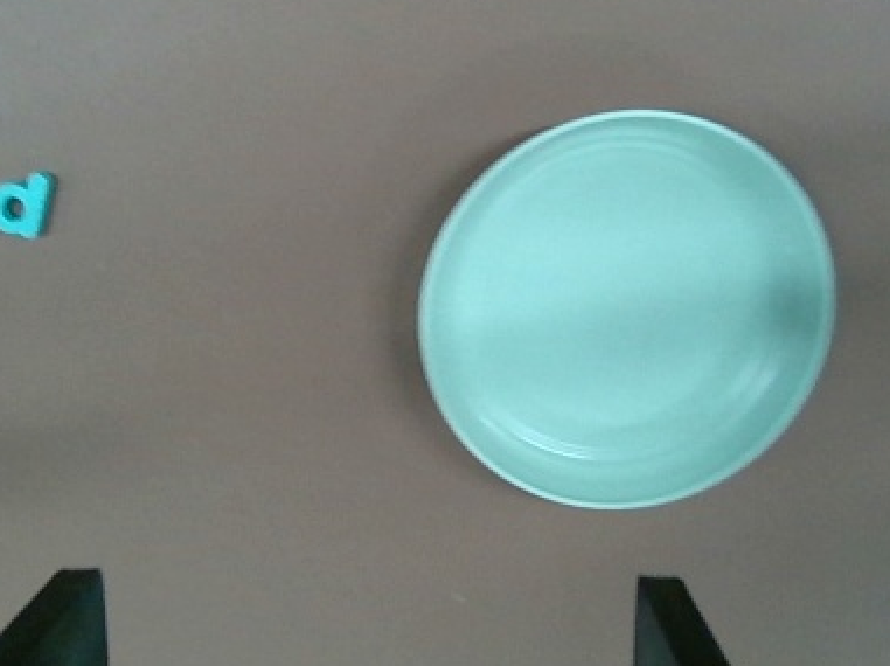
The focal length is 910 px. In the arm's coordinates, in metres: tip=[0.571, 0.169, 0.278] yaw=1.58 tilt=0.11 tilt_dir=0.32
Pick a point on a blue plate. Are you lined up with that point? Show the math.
Blue plate: at (627, 309)
Where the gripper would land: (389, 260)
Error right in the picture ≈ 0.117 m
Error up in the picture ≈ -0.025 m
Picture right, in the arm's axes = (cos(yaw), sin(yaw)) = (cos(1.58), sin(1.58)) = (-0.009, 1.000)
Picture up, in the arm's axes = (-sin(yaw), cos(yaw)) = (-1.000, -0.009)
Move = error right × picture right + error up × picture up = 0.117 × (-0.009, 1.000) + (-0.025) × (-1.000, -0.009) = (0.024, 0.117) m
New position = tip + move = (0.571, 0.169) + (0.024, 0.117) = (0.595, 0.286) m
Distance to move = √(0.024² + 0.117²) = 0.119 m
Lined up (within 0.02 m)? 0.119 ≥ 0.02, so no
